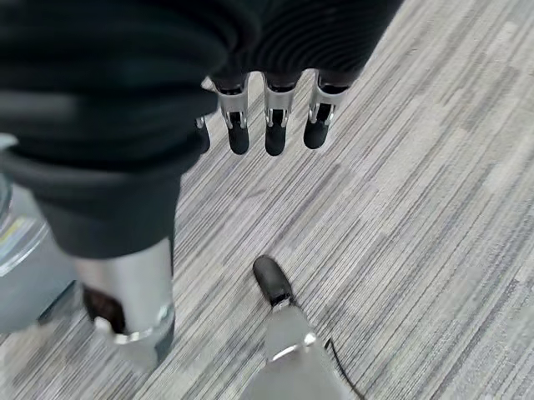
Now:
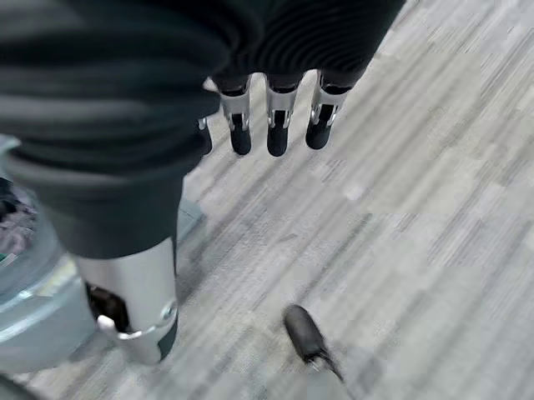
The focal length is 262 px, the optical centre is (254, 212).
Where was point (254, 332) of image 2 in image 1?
[224, 284]
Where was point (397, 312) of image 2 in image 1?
[361, 257]
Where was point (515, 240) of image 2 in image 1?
[475, 184]
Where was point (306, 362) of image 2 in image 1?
[273, 305]
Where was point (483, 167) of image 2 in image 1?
[449, 113]
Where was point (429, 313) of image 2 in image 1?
[391, 256]
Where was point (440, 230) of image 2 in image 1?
[404, 177]
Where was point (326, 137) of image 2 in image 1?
on the gripper
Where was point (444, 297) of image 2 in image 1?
[405, 240]
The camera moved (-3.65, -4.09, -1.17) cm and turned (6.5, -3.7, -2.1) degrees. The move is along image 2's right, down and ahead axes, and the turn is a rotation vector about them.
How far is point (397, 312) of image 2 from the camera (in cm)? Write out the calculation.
Same point in image 1: (361, 257)
Lens distortion: small
Corrected for the turn = (361, 257) rotated by (-6.5, 3.7, 2.1) degrees = (382, 295)
Parallax in y = 295 - 312 = -17 px
Pixels from centre = 295 - 212 = 83 px
Depth = (focal length × move down - pixels from centre × move ahead) / parallax = (262 × (-4.09) - 83 × (-1.17)) / (-17) = (-1071.58 - (-97.11)) / (-17) = -974.47 / (-17) = 57.3 cm
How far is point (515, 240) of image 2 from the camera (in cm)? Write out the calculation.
Same point in image 1: (475, 184)
Lens distortion: small
Corrected for the turn = (475, 184) rotated by (-6.5, 3.7, 2.1) degrees = (505, 222)
Parallax in y = 222 - 240 = -18 px
Pixels from centre = 222 - 212 = 10 px
Depth = (focal length × move down - pixels from centre × move ahead) / parallax = (262 × (-4.09) - 10 × (-1.17)) / (-18) = (-1071.58 - (-11.7)) / (-18) = -1059.88 / (-18) = 58.9 cm
